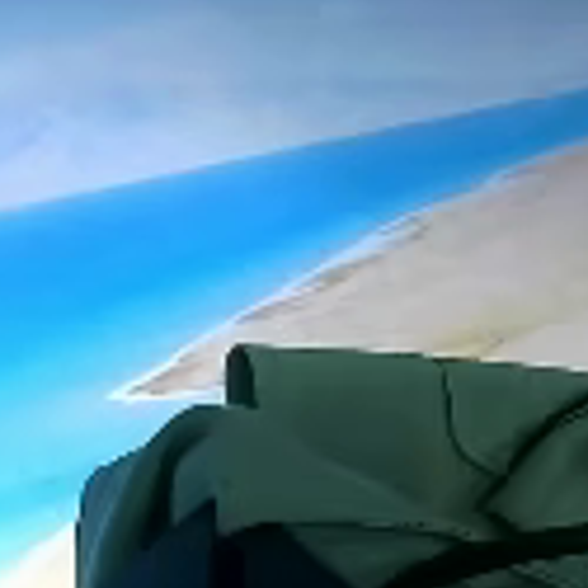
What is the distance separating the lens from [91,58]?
45.5cm

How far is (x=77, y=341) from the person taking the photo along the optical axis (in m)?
0.405

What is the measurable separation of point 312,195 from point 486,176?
92mm

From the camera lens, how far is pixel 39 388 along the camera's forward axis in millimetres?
391

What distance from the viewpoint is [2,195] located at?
413mm

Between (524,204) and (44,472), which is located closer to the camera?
(44,472)

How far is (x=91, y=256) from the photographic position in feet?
1.378

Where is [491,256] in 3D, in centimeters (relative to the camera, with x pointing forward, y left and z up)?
(50.7, -8.7, 1.6)

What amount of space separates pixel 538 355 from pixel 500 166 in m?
0.091

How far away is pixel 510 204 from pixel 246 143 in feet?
0.424

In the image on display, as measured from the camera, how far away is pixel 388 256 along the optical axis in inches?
18.90

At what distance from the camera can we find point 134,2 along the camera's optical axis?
0.478 meters

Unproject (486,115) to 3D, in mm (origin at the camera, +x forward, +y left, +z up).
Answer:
(539, -89, 83)

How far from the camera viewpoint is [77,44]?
0.456m

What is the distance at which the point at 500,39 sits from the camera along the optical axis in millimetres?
559

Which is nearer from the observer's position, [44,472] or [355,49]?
[44,472]

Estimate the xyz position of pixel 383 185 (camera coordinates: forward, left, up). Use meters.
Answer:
(0.494, -0.038, 0.047)

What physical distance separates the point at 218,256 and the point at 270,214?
3.2 cm

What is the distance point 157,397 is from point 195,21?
0.173 meters

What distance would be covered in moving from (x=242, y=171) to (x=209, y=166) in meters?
0.015
